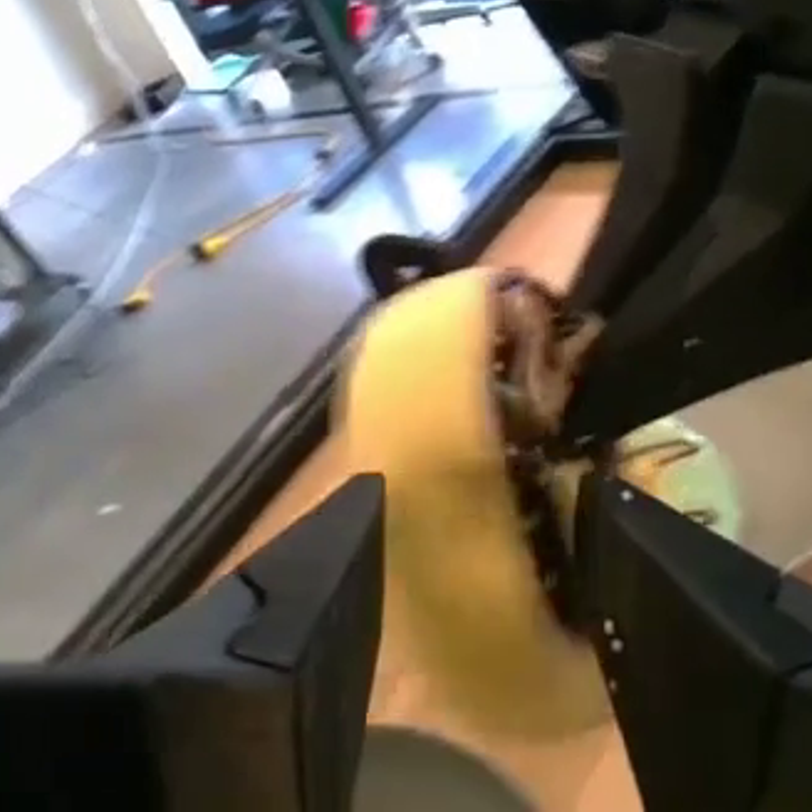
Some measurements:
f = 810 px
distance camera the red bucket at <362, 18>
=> Roughly 3.974 m from the viewpoint.
